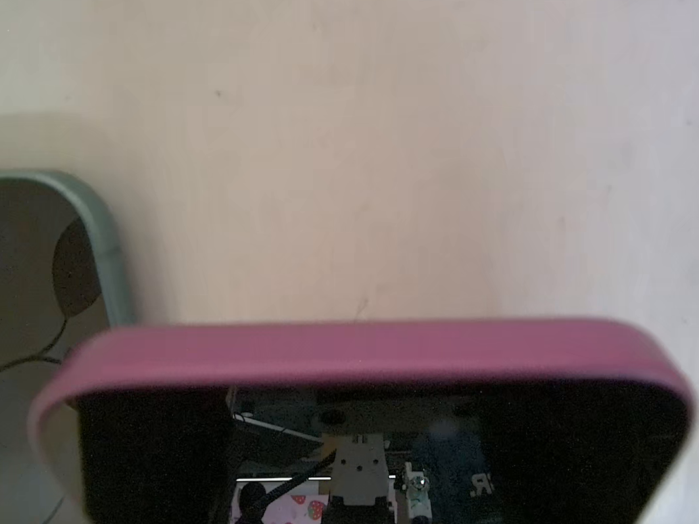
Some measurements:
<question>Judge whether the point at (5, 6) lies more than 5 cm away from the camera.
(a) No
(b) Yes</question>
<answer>b</answer>
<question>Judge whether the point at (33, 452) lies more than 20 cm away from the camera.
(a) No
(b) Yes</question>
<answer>a</answer>
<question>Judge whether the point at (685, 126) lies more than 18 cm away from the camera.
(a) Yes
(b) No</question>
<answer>b</answer>
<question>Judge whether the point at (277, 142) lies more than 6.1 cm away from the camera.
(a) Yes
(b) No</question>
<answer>a</answer>
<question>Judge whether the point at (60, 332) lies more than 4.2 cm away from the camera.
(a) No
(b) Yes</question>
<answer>b</answer>
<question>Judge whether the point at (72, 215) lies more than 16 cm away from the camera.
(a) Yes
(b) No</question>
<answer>b</answer>
